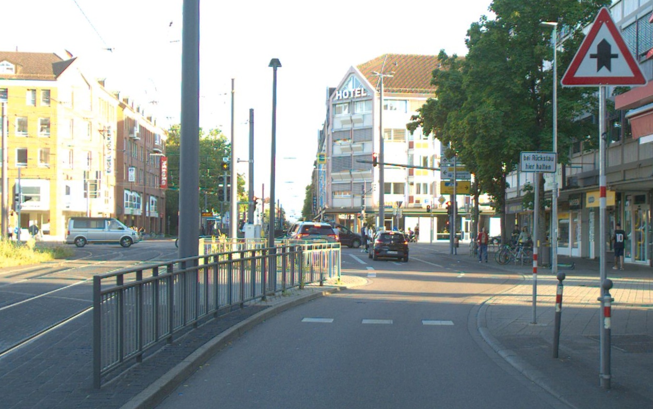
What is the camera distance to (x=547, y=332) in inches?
485

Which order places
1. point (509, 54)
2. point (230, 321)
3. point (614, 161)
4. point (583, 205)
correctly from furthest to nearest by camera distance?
point (583, 205)
point (614, 161)
point (509, 54)
point (230, 321)

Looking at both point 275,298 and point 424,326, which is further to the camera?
point 275,298

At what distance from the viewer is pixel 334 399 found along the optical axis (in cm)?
761

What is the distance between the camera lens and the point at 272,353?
1023 centimetres

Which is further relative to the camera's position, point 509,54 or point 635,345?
point 509,54

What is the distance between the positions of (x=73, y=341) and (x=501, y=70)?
24.2 m

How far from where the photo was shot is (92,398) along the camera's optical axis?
700 cm

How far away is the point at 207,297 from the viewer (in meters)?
12.1

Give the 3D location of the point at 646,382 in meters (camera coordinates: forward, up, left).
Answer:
(8.19, -1.69, -3.19)

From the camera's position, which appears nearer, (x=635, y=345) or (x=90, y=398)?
(x=90, y=398)

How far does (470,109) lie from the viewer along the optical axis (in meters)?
38.2

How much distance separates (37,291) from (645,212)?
25024 millimetres

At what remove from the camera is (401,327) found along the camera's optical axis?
13.2 m

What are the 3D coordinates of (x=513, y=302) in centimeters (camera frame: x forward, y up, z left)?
(1737, -197, -394)

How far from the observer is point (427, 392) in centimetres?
804

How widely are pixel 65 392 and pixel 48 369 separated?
4.31ft

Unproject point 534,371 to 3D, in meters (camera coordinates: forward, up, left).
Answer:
(8.63, -1.67, -2.18)

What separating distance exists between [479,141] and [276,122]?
16.5m

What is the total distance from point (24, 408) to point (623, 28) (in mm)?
6326

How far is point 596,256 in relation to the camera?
40.1 metres

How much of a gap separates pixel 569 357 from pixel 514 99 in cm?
2548

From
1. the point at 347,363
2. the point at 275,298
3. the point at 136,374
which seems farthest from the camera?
the point at 275,298
